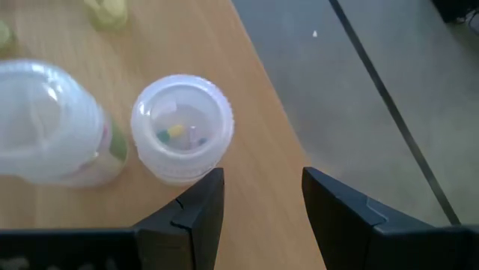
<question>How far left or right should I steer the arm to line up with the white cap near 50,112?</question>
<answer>2.6 in left</answer>
